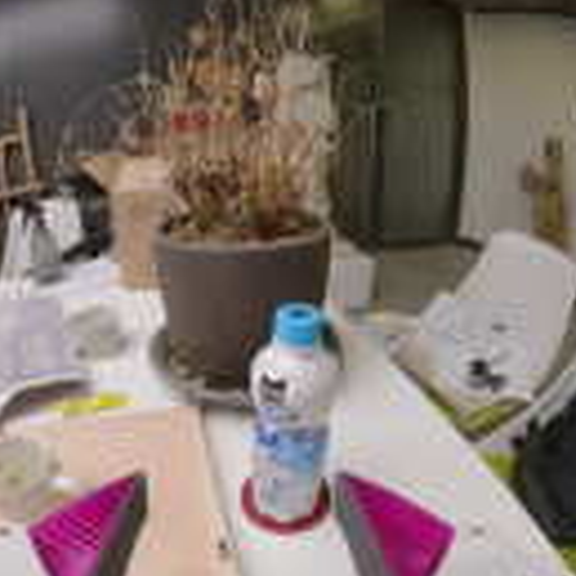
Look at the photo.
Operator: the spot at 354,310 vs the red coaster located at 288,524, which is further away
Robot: spot at 354,310
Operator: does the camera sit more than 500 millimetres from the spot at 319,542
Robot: No.
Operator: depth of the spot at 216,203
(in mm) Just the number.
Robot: 458
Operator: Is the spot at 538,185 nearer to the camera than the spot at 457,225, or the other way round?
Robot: spot at 538,185
